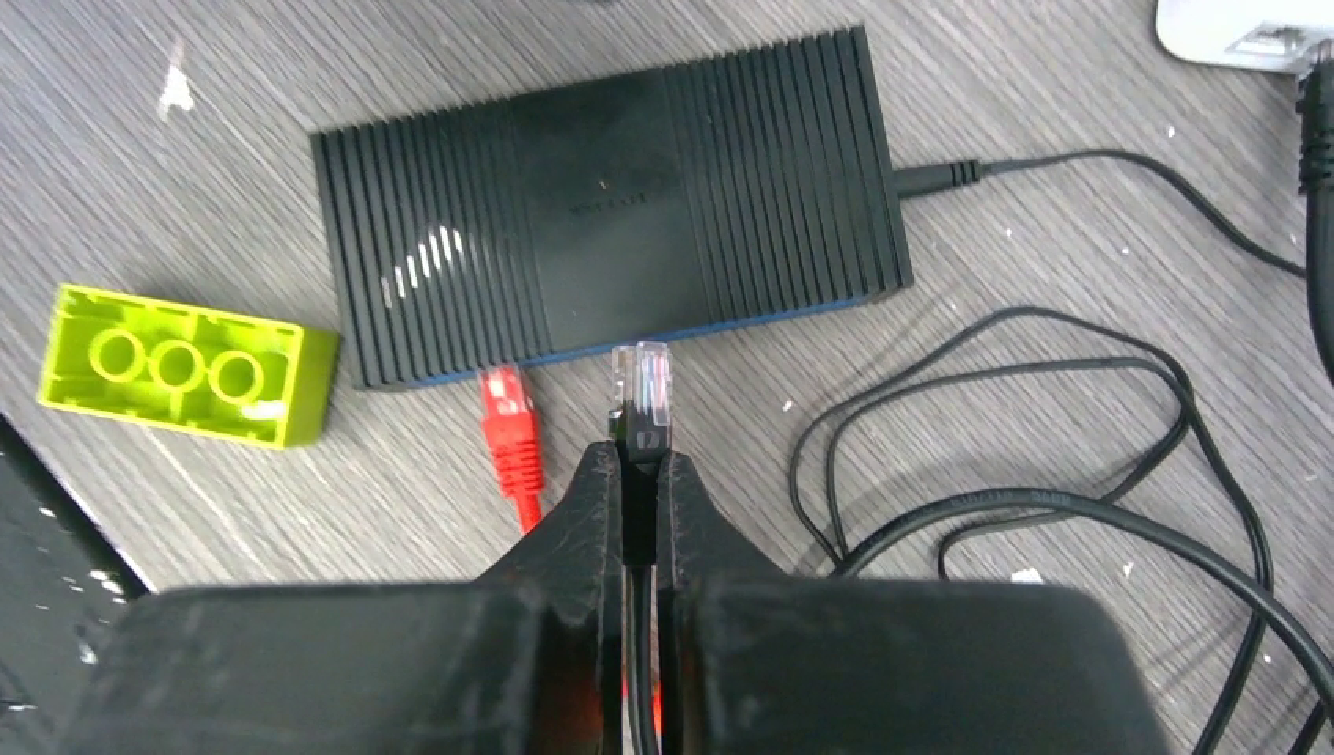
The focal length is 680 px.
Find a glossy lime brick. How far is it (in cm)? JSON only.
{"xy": [159, 362], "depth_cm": 17.2}
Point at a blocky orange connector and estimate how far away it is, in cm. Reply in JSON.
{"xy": [507, 405], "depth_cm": 17.4}
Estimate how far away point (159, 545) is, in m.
0.194
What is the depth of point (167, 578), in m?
0.193
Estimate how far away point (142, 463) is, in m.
0.194
